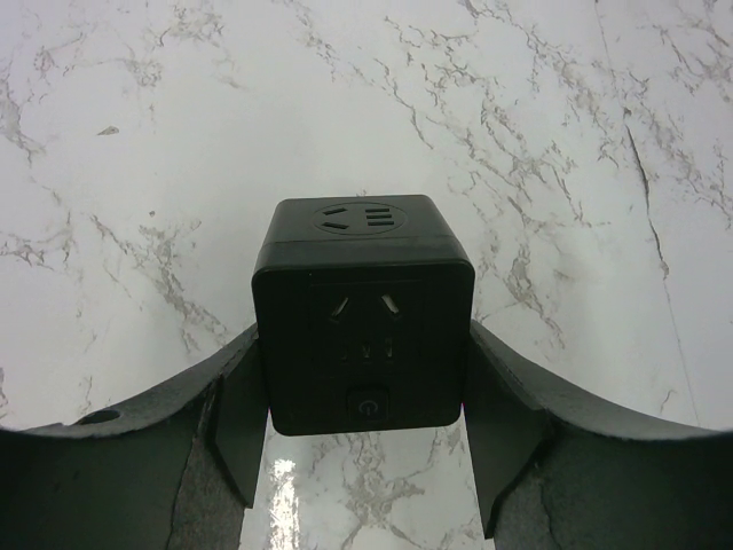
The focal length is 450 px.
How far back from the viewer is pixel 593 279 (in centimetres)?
22.2

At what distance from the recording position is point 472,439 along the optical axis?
0.448ft

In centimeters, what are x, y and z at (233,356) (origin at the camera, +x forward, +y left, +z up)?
(11.1, 3.5, -2.0)

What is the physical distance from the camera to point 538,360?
211 mm

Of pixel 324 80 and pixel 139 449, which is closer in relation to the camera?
pixel 139 449

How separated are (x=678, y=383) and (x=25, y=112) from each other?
379mm

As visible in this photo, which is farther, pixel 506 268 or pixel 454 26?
pixel 454 26

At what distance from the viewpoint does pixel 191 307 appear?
8.78 inches

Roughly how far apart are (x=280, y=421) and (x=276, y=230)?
2.25 inches

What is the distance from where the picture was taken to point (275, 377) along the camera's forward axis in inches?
5.01

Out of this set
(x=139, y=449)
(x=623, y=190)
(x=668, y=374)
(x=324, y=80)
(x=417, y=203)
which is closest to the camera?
(x=139, y=449)

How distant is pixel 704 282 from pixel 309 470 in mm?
210

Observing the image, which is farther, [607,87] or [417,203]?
[607,87]

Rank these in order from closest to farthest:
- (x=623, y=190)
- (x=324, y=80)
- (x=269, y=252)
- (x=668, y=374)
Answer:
(x=269, y=252), (x=668, y=374), (x=623, y=190), (x=324, y=80)

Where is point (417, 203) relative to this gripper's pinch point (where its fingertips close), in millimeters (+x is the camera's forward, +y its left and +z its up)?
(8, -17, 44)

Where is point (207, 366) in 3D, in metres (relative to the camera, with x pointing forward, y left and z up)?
(0.105, 0.039, -0.021)

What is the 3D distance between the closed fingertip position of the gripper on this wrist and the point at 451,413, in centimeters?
3.7

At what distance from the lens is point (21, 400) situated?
0.695 ft

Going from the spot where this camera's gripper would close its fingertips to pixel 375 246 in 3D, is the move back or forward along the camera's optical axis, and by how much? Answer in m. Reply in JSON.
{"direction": "back", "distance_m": 0.026}

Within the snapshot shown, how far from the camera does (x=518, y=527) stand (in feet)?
0.306

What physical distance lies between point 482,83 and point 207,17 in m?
0.176

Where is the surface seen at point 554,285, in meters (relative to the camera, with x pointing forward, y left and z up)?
(0.221, -0.090, -0.005)

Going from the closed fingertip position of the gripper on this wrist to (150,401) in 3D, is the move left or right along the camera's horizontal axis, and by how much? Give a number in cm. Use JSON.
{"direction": "left", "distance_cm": 4.0}

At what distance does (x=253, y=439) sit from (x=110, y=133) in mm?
221

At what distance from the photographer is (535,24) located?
27.1 centimetres

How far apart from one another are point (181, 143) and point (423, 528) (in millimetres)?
232

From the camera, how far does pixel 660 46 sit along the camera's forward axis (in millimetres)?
264
